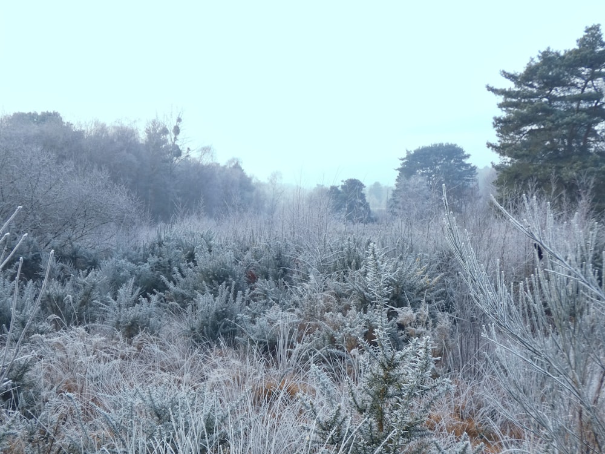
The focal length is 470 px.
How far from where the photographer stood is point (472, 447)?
298 centimetres

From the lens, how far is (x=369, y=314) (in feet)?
14.1

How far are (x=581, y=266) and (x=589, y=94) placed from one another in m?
19.3

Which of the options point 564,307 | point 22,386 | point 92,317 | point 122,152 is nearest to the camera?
point 564,307

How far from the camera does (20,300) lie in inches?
201

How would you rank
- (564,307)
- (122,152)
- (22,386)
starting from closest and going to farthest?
(564,307) < (22,386) < (122,152)

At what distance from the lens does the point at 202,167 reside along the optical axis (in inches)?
1283

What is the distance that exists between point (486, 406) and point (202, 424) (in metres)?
2.15

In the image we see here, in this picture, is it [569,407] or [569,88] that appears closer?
[569,407]

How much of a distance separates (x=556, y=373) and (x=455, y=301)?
260 cm

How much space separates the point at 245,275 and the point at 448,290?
2738 millimetres

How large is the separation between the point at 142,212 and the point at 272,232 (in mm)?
10041

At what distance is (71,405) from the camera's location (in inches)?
126

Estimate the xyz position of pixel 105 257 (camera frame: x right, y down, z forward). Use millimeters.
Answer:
(-3484, 540, 8266)

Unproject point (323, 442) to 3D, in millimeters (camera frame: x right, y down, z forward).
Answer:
(96, 992, 2154)

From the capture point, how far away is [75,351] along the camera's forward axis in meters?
4.02

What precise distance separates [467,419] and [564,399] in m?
1.29

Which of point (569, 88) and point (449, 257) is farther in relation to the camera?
point (569, 88)

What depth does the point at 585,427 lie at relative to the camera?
6.67 feet

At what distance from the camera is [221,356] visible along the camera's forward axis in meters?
4.35

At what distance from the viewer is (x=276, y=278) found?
6.52 m

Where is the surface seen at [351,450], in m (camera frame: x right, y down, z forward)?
(0.22, 1.01, 2.11)
